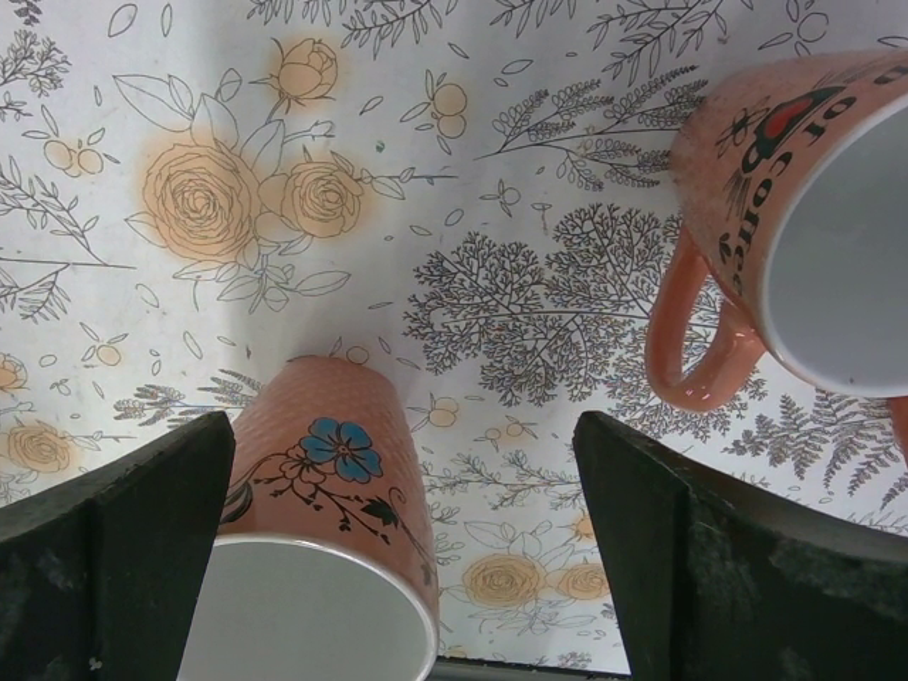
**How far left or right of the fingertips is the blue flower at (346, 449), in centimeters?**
Left by 1.6 centimeters

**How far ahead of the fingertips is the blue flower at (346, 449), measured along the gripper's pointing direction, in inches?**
Roughly 0.3 inches

